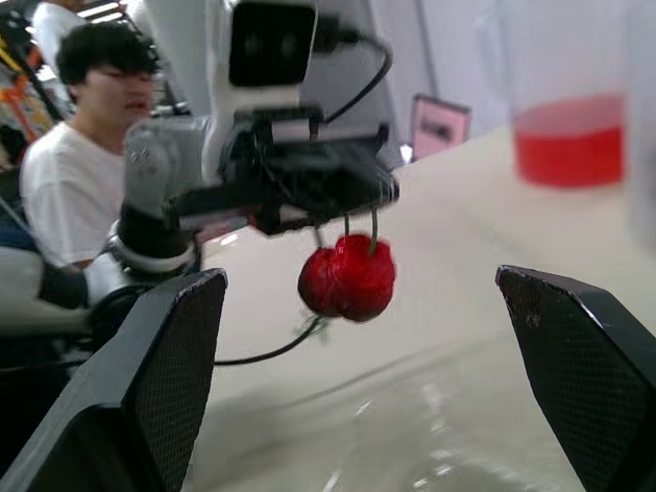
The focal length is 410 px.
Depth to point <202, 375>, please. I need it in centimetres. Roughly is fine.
8 centimetres

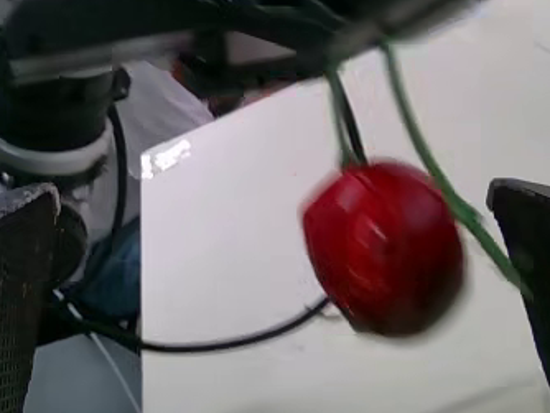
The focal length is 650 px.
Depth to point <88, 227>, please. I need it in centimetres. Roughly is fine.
33 centimetres

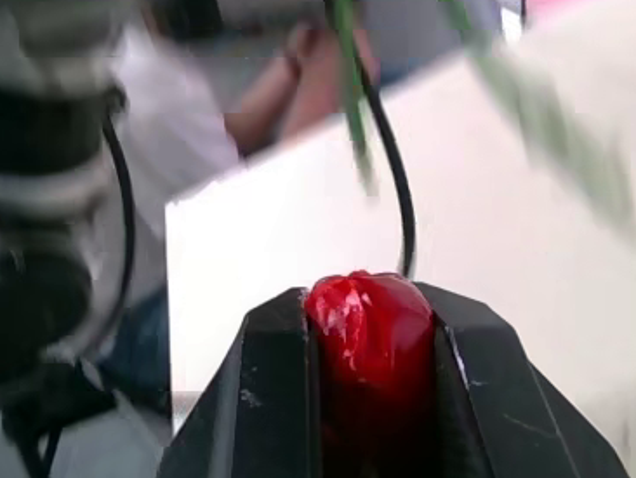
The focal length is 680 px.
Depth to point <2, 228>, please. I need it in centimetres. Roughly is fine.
27 centimetres

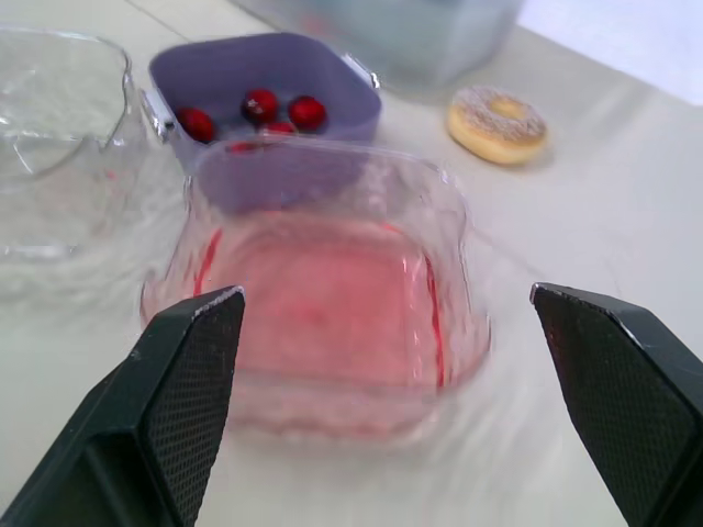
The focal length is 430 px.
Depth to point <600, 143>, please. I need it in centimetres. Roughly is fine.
42 centimetres

